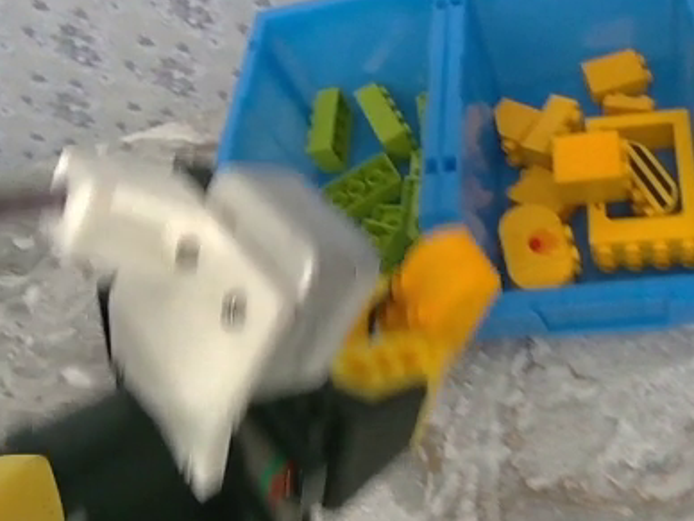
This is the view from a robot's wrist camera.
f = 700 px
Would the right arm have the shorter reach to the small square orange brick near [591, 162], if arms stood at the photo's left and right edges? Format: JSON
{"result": "yes"}

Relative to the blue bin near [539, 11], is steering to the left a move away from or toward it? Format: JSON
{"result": "away from"}

